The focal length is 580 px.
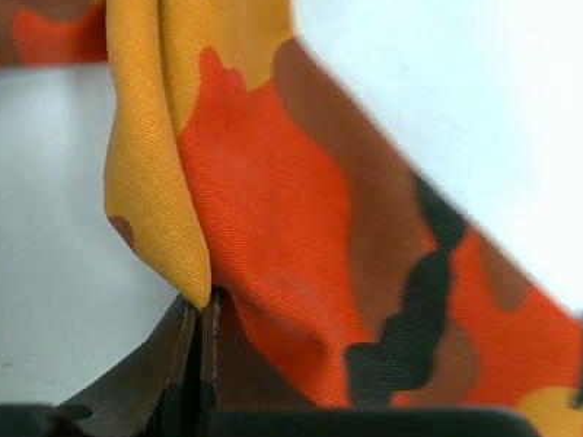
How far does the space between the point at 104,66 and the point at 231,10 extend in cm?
4.8

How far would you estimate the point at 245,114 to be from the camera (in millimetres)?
160

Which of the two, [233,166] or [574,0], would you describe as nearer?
[233,166]

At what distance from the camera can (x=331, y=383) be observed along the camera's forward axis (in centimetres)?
15.4

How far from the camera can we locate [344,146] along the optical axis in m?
0.17

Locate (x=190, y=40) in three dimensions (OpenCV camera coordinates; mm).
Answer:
(-25, -44, 141)

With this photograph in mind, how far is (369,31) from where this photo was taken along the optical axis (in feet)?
0.60

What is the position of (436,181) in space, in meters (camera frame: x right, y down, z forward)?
(0.043, -0.011, 0.179)

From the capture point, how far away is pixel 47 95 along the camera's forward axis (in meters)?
0.17

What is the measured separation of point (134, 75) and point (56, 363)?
0.09 metres

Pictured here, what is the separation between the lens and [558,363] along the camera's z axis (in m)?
0.16

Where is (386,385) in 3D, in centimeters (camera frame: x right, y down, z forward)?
(2.6, 4.6, 16.0)

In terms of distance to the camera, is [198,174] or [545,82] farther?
[545,82]

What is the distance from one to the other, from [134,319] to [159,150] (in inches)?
2.42

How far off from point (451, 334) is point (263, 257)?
0.189 ft

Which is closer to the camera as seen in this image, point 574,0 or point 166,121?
point 166,121

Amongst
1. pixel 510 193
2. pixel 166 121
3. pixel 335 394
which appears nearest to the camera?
pixel 166 121

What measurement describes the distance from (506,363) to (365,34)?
104mm

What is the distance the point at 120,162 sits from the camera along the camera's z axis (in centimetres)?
13.1

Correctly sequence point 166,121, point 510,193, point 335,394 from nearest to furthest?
point 166,121 → point 335,394 → point 510,193

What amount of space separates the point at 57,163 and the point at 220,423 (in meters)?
0.16

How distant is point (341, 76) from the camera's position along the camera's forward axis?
0.591ft

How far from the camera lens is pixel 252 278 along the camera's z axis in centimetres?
14.5
